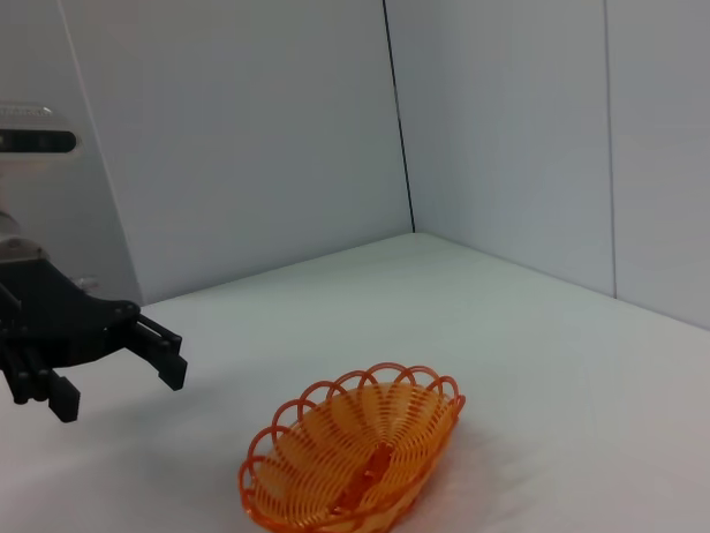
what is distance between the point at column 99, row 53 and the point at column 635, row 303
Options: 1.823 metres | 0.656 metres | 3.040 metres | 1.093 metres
0.656 metres
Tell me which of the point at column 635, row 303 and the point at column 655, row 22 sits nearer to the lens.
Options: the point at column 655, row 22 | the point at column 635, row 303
the point at column 655, row 22
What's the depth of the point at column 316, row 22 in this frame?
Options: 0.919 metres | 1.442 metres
0.919 metres
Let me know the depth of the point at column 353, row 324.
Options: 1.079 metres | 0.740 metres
0.740 metres
